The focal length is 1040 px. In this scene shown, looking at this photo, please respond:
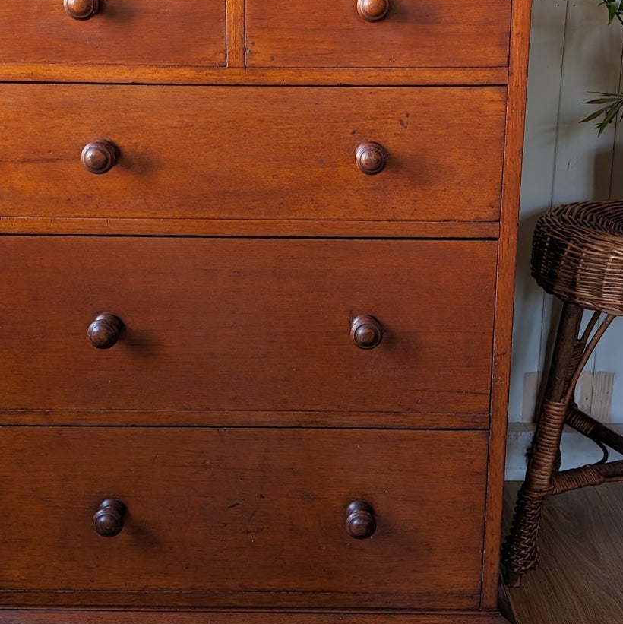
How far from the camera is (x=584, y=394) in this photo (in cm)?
210

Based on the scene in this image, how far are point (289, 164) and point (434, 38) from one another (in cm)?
24

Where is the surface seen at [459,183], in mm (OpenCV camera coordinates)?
(191, -167, 1348)

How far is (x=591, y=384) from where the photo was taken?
6.88 feet

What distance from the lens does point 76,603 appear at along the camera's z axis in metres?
1.50

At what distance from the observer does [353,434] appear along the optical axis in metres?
1.45

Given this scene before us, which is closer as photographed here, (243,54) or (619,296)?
(243,54)

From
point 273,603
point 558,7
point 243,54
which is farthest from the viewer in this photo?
point 558,7

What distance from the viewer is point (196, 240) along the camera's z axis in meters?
1.36

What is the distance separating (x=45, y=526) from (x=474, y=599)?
0.62 meters

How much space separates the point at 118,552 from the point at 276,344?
38 centimetres

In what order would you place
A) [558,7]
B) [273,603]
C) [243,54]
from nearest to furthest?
[243,54]
[273,603]
[558,7]

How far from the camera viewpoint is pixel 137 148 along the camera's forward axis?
1.32m

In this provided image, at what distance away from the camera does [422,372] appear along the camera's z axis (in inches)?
56.1

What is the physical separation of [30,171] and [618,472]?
1.10 metres

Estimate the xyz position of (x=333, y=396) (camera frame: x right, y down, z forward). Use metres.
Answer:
(0.03, 0.11, 1.43)

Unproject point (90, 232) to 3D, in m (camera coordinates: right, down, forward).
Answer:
(-0.29, -0.11, 1.35)

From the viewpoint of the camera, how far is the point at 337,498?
4.83ft

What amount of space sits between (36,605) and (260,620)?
0.33 metres

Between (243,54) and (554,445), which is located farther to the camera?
(554,445)

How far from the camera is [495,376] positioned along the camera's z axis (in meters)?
1.42

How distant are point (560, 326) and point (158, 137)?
0.77 m

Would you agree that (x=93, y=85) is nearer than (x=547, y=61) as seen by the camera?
Yes
